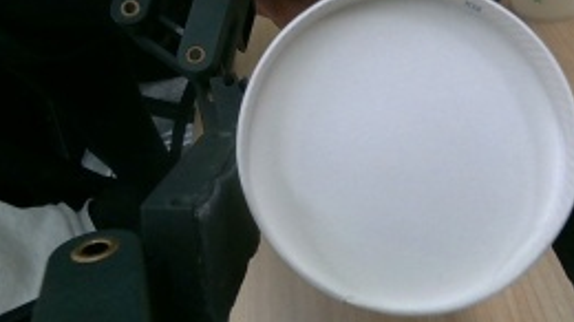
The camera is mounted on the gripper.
> Planning a pinch grasp on the paper cup near (409, 133): how wide is it? A rough figure will do. Reply in plain English.
Best guess: 2 inches.
